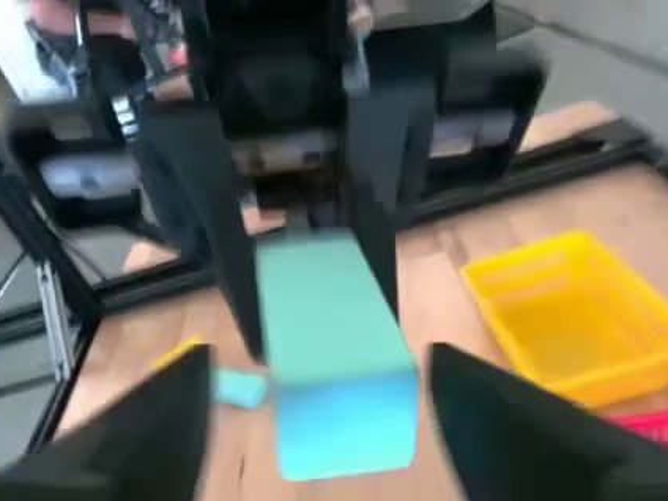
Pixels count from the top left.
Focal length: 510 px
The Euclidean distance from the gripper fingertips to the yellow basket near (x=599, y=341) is 40 centimetres.
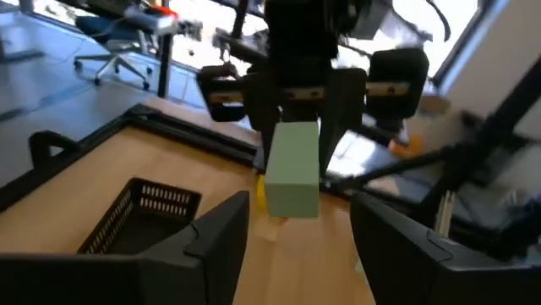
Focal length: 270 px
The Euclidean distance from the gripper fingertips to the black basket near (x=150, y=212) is 41 centimetres.
